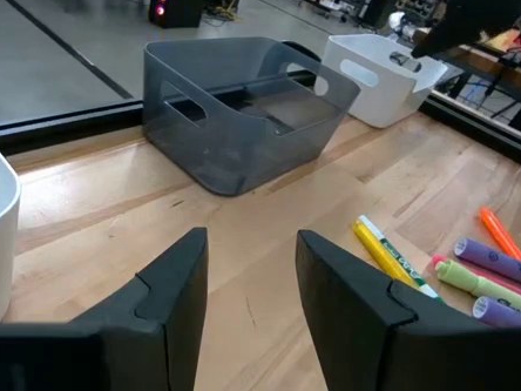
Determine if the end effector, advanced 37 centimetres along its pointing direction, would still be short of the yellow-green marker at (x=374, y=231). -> nope
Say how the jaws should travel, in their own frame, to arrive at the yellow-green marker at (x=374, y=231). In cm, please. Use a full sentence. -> Measured from the fingertips in the gripper's frame, the yellow-green marker at (x=374, y=231) lies 11.8 centimetres right, 9.5 centimetres down and 19.4 centimetres forward.
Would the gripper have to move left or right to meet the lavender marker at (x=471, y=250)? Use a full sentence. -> To bring the tool in line with the lavender marker at (x=471, y=250), nudge it right.
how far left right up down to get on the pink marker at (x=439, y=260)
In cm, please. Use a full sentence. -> Lining the jaws up with the pink marker at (x=439, y=260) requires a translation of 17.6 centimetres right and 12.0 centimetres down.
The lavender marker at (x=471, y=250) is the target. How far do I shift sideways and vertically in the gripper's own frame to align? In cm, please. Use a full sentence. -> Aligning the claw with the lavender marker at (x=471, y=250) in the end effector's frame takes 20.9 centimetres right and 11.6 centimetres down.
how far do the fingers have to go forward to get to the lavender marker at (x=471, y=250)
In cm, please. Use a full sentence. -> Projected onto the approach axis, the distance from the fingertips to the lavender marker at (x=471, y=250) comes to 19.9 centimetres.
